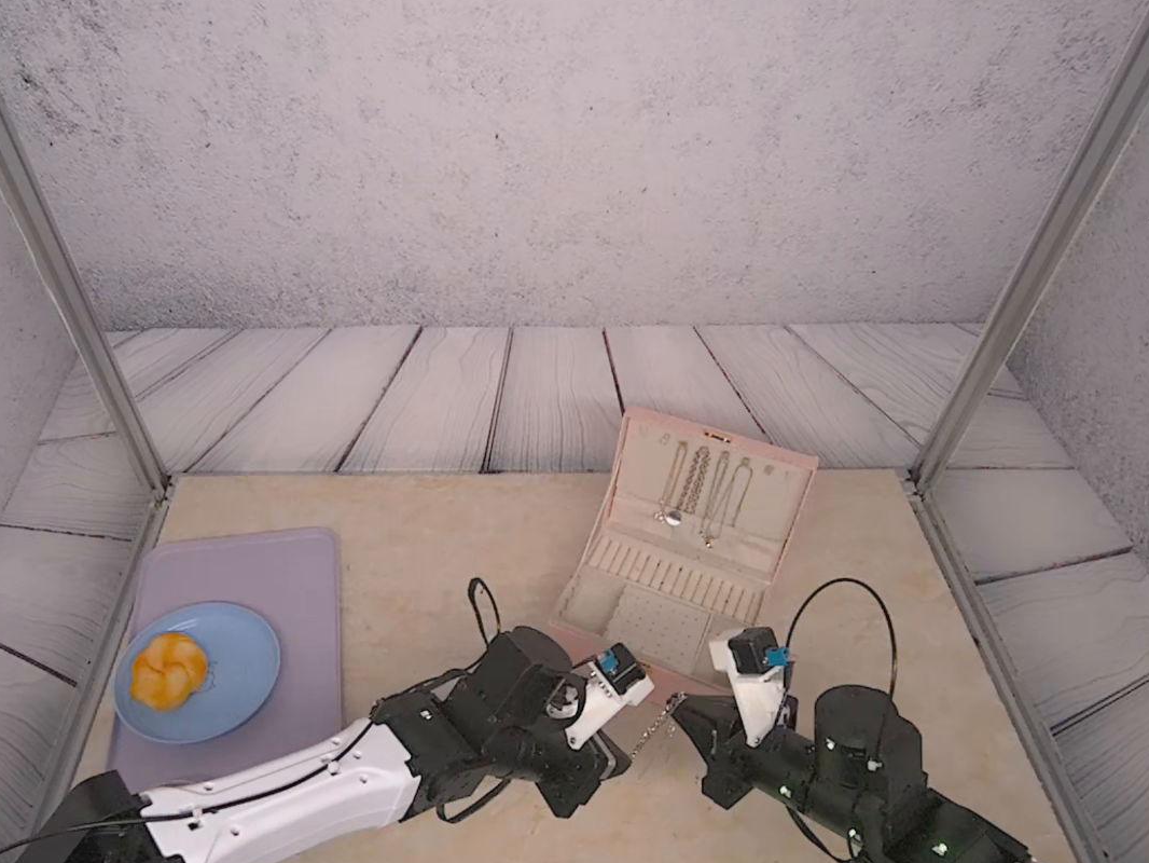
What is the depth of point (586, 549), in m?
1.022
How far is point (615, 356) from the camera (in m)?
1.113
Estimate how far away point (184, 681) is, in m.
0.972
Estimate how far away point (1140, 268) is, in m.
0.855
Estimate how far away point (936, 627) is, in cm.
106.9
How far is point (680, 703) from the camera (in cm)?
74.1
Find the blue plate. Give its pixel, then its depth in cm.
(243, 647), 102.6 cm
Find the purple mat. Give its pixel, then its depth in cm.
(302, 600), 107.7 cm
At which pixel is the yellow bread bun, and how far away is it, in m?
(167, 673), 0.978 m
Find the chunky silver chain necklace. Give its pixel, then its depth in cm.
(691, 493), 100.9 cm
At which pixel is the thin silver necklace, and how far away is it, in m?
(746, 473), 0.961 m
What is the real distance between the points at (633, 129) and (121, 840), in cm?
83.4
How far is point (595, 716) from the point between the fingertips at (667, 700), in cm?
9.3
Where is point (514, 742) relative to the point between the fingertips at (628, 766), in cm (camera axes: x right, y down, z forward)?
-11.1, -5.1, -11.1
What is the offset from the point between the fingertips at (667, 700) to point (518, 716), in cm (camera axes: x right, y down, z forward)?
-14.2, -1.2, -12.1
